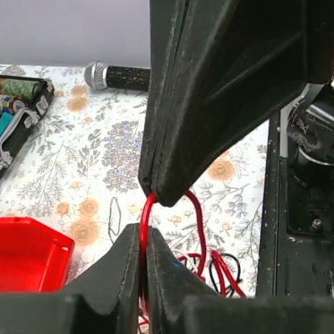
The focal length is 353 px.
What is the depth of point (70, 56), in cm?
76.7
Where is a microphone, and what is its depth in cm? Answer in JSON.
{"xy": [119, 76], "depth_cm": 63.6}
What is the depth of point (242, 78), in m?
0.125
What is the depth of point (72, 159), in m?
0.574
